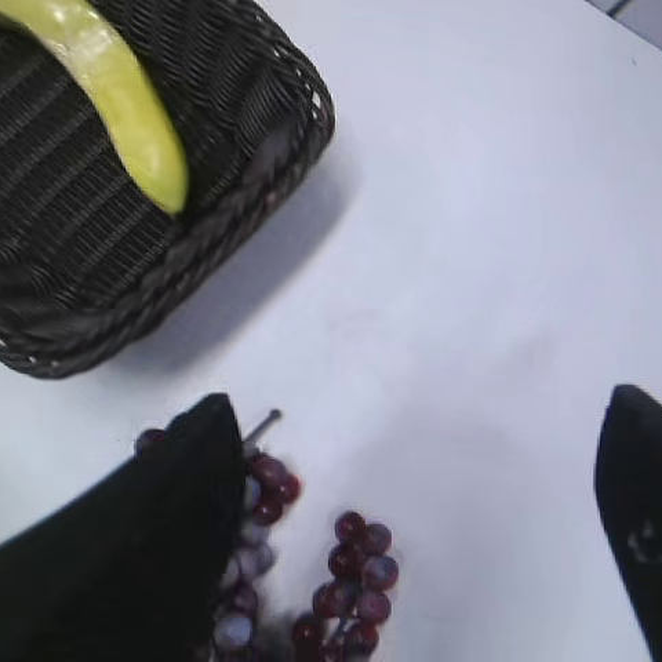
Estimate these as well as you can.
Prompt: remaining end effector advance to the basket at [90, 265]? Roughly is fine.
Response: around 26 centimeters

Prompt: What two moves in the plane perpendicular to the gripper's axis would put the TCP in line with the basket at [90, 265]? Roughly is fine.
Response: left by 18 centimeters; down by 6 centimeters

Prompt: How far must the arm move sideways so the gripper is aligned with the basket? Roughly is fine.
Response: left by 18 centimeters

